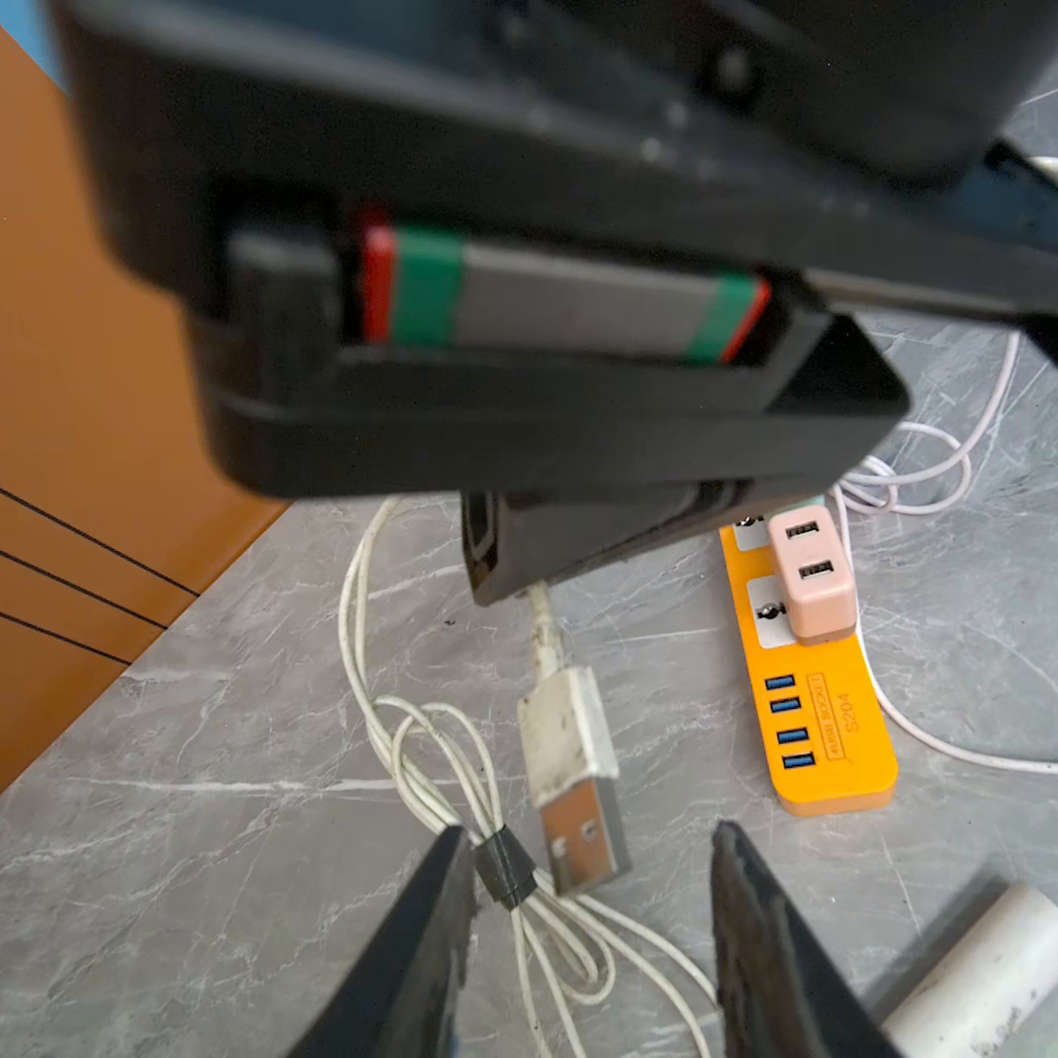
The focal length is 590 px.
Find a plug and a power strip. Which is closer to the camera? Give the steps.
Plug: pixel (596, 817), depth ≈ 8.4 cm
Power strip: pixel (819, 718), depth ≈ 24.9 cm
Depths: 8.4 < 24.9
Answer: plug
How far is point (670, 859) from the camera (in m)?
0.269
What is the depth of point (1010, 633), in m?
0.266
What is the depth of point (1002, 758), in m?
0.239
